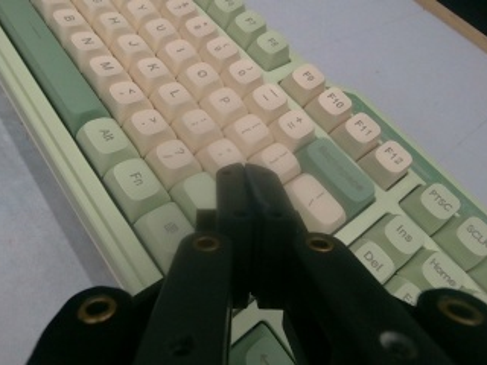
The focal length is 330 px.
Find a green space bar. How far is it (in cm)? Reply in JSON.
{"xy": [73, 98], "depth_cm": 13.9}
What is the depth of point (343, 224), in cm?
13.8
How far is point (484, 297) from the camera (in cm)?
12.6
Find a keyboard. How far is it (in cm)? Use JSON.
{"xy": [162, 90], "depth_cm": 15.0}
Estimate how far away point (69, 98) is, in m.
0.14
